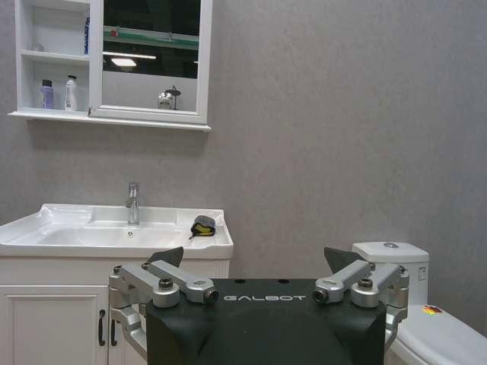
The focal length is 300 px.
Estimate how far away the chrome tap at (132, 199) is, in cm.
136.4
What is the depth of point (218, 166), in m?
1.41
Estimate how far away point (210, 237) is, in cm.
120.2
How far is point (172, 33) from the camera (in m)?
1.23
